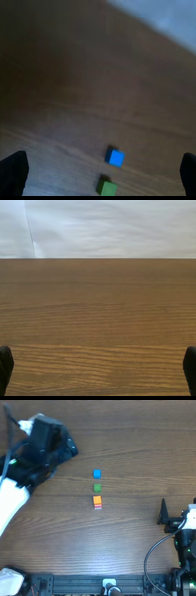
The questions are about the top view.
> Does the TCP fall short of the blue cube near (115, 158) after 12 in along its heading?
No.
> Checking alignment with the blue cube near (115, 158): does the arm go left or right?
The answer is right.
